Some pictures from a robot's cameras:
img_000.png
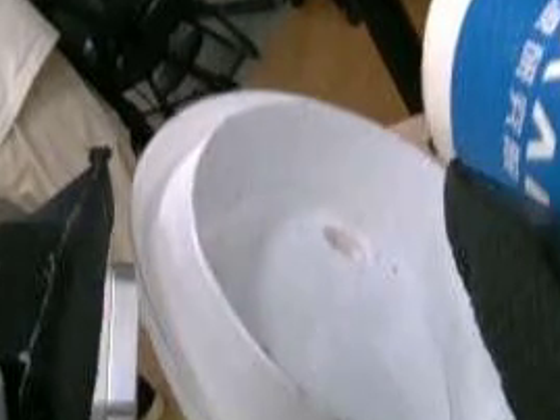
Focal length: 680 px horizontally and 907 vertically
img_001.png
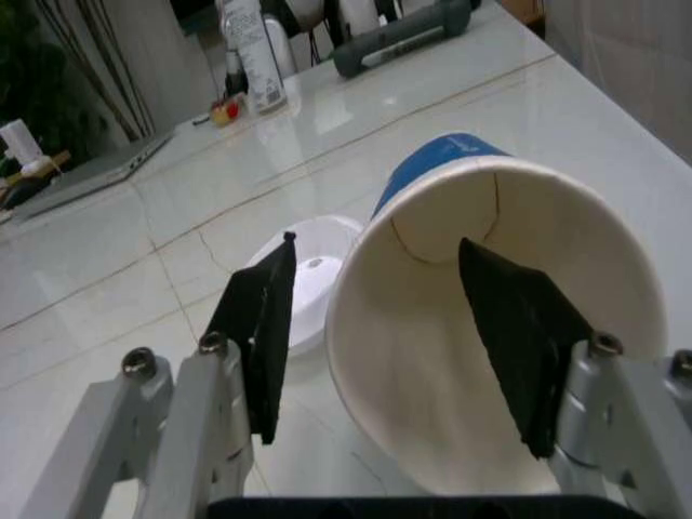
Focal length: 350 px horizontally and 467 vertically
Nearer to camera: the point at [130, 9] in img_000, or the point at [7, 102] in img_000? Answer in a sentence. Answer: In the comparison between the point at [130, 9] in img_000 and the point at [7, 102] in img_000, the closer to the camera is the point at [7, 102] in img_000.
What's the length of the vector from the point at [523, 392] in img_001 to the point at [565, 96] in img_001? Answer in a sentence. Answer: Measured point to point, the point at [523, 392] in img_001 and the point at [565, 96] in img_001 are 10 inches apart.
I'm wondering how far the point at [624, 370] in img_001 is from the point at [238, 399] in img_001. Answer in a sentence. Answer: The estimated distance from the point at [624, 370] in img_001 to the point at [238, 399] in img_001 is 3 inches.
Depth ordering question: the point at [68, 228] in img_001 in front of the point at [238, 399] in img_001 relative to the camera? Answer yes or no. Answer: no
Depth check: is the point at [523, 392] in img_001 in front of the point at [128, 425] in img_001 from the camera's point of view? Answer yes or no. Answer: no
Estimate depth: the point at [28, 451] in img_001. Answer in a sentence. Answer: The point at [28, 451] in img_001 lies at roughly 9 inches from the camera.
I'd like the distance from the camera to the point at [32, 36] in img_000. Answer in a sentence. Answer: Looking through the camera, the point at [32, 36] in img_000 is about 45 inches away.
